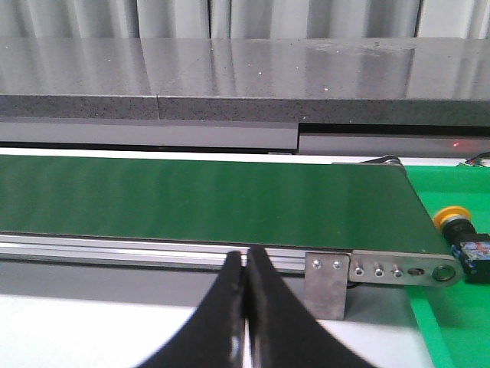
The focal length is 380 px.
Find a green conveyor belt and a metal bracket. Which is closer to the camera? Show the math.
Green conveyor belt: at (207, 202), depth ≈ 35.4 cm
Metal bracket: at (328, 284), depth ≈ 30.2 cm
Compare the depths: 30.2 < 35.4
Closer: metal bracket
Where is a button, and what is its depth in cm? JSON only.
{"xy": [459, 232], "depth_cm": 36.9}
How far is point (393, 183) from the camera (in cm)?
38.1
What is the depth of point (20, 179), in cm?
40.3
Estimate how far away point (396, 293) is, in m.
0.343
